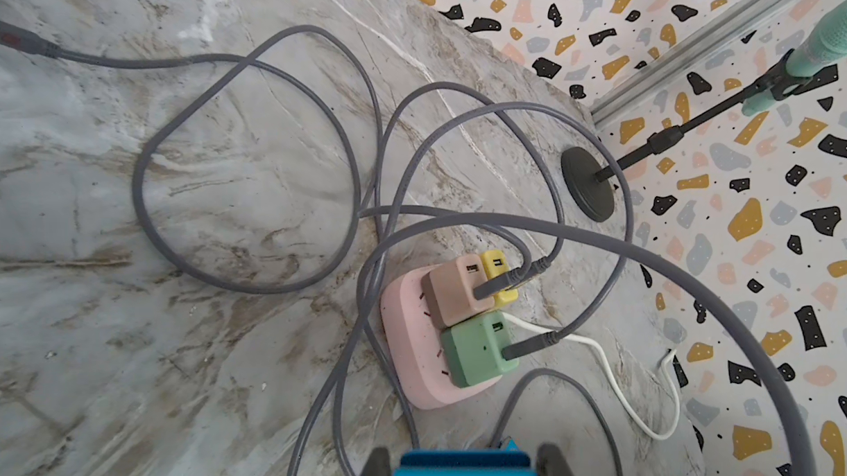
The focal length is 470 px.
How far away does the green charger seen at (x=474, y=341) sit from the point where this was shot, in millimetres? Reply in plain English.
Measured from the camera, the green charger seen at (x=474, y=341) is 324 mm away.
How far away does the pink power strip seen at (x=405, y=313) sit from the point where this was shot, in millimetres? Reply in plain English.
Measured from the camera, the pink power strip seen at (x=405, y=313) is 337 mm away.
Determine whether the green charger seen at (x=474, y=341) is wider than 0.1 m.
no
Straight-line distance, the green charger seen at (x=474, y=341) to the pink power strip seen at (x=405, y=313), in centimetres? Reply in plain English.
Measured in 3D, the distance from the green charger seen at (x=474, y=341) to the pink power strip seen at (x=405, y=313) is 5.3 cm.
